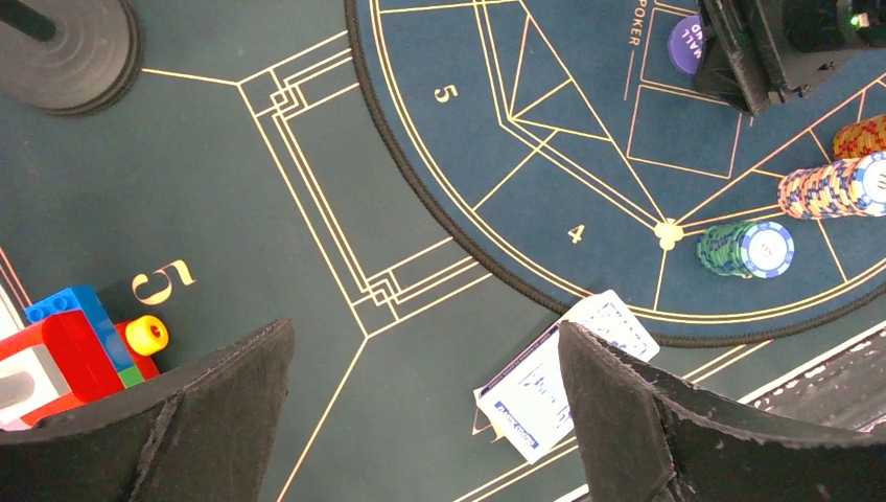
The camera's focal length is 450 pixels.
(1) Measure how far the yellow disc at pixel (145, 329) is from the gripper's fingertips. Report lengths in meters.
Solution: That's about 0.272 meters.
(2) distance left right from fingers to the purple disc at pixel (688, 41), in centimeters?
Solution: Roughly 20.0 centimeters right for the purple disc at pixel (688, 41).
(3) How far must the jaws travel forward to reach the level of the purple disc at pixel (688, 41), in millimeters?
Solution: I'd say 284 millimeters.
